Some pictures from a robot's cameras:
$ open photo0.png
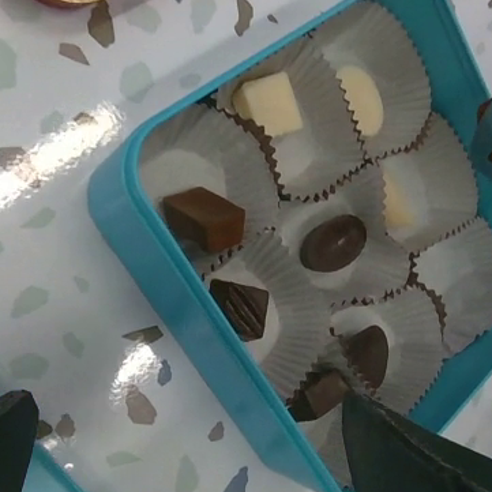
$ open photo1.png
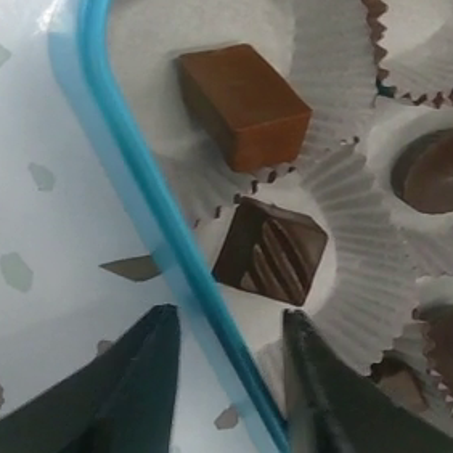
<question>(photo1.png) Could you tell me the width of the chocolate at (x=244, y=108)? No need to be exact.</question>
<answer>about 2cm</answer>
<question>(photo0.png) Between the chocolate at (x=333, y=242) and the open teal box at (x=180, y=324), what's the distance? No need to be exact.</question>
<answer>about 9cm</answer>
